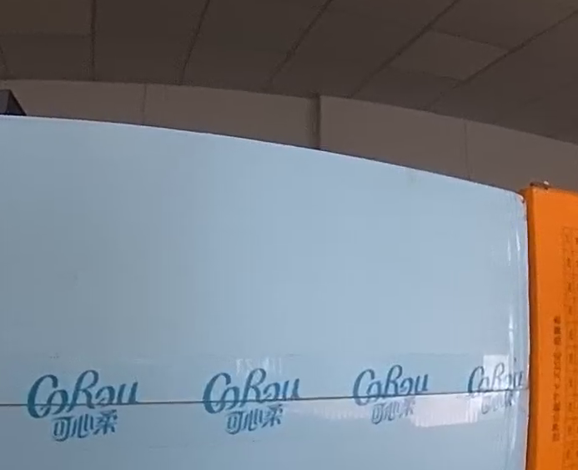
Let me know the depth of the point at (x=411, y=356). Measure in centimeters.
35.7cm.
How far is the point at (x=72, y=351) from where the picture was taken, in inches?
10.7in.
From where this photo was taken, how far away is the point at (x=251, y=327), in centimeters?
31.5cm.
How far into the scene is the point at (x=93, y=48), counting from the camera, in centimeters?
353.9cm.
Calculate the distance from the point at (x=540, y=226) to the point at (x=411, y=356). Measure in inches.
6.0in.
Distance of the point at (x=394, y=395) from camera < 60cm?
Yep.
